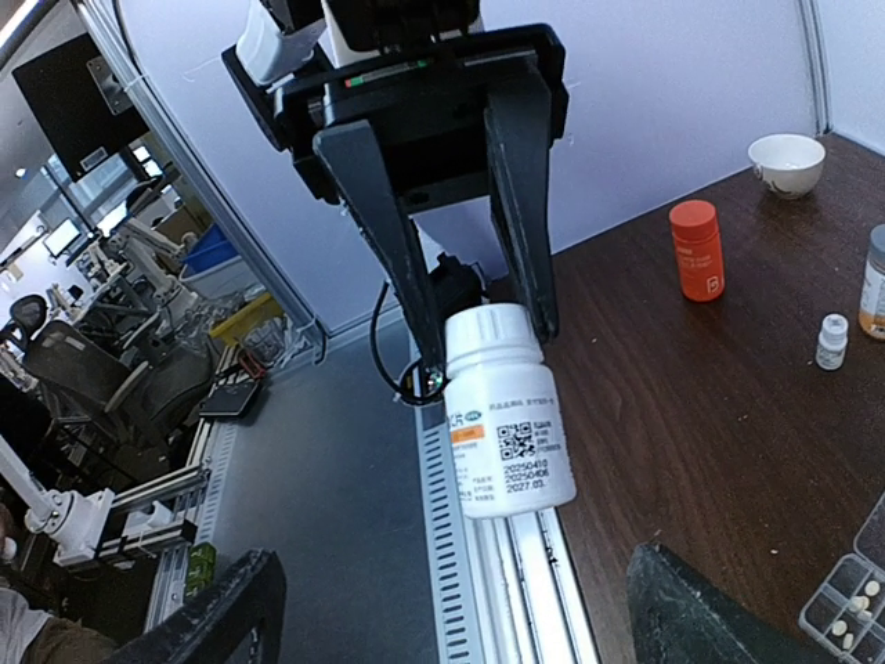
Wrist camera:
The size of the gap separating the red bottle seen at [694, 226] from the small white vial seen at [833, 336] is 140 mm.
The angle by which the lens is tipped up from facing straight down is 55 degrees.
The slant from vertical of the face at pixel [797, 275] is 90 degrees.
